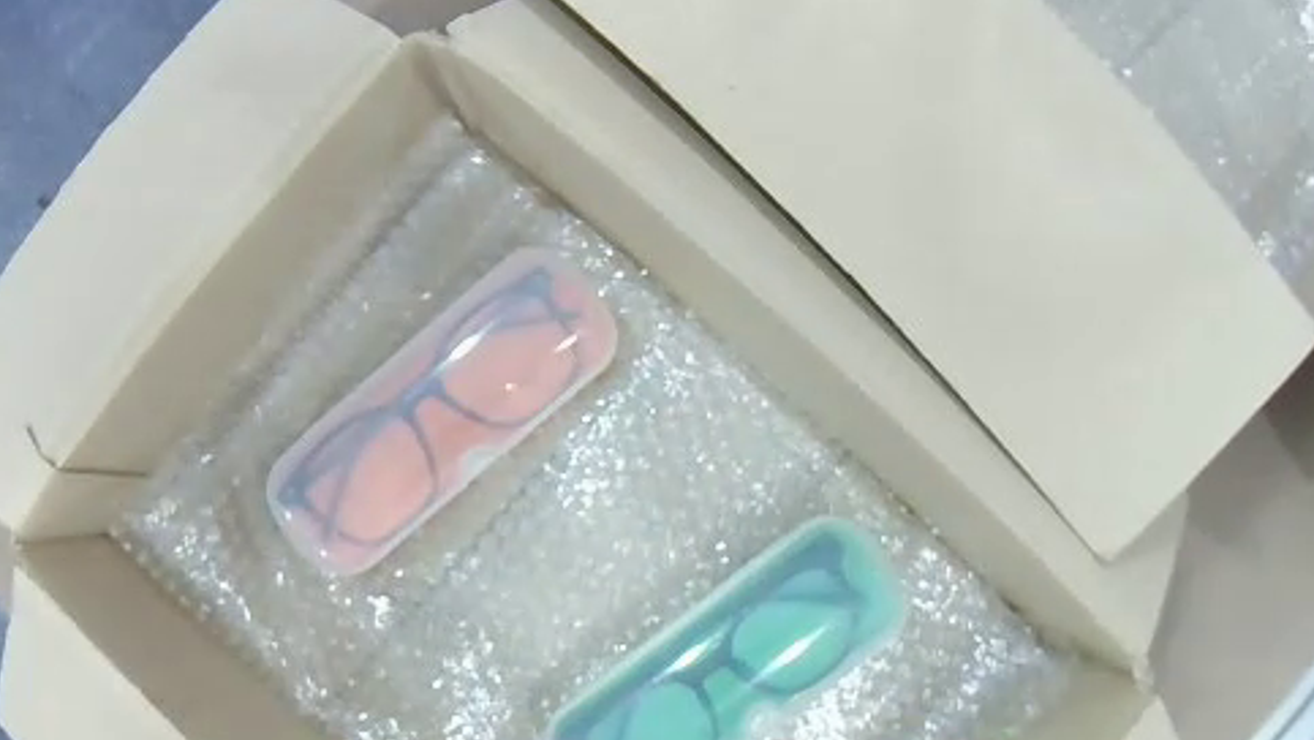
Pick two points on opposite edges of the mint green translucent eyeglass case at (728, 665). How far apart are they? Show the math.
Physical size ~ 4.7 cm
Edges: (691, 615), (760, 709)
Size in pixels = sqrt((760 - 691)**2 + (709 - 615)**2) = 117 px
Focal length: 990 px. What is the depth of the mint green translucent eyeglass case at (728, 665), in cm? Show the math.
Distance = focal length * physical size / size in pixels = 990 * 4.7 / 117 = 39.8 cm
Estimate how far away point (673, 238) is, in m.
0.359
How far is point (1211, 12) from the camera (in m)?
0.389
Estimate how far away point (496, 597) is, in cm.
42.3
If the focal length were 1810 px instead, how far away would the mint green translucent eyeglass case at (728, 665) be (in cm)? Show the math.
Distance = focal length * physical size / size in pixels = 1810 * 4.7 / 117 = 72.7 cm
